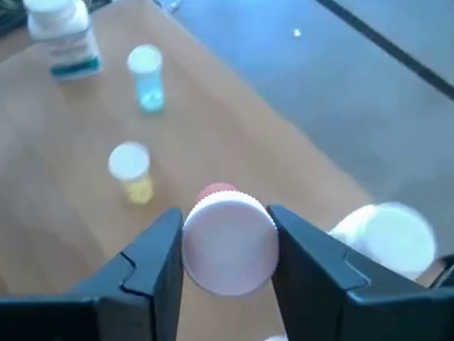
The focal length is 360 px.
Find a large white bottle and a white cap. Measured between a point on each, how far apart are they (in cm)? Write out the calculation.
Large white bottle: pixel (61, 32), depth: about 29.2 cm
White cap: pixel (229, 231), depth: about 9.2 cm
Gap in the image plane: about 17.1 cm
Depth gap = 29.2 - 9.2 = 20.0 cm
Distance = sqrt(gap in the image plane^2 + depth gap^2) = sqrt(17.1^2 + 20.0^2) = 26.3 cm
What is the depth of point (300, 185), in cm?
30.1
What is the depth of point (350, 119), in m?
1.514
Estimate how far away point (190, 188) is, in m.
0.298
